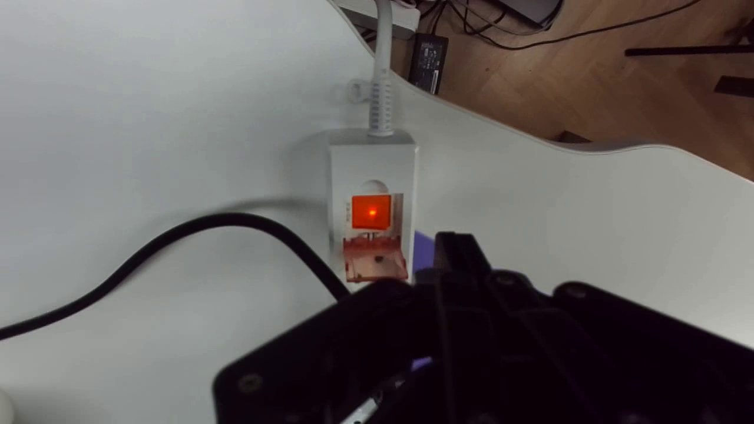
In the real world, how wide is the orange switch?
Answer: The orange switch has a width of 0.021m.
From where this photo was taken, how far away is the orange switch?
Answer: The z-distance from the camera to the orange switch is 0.236m.
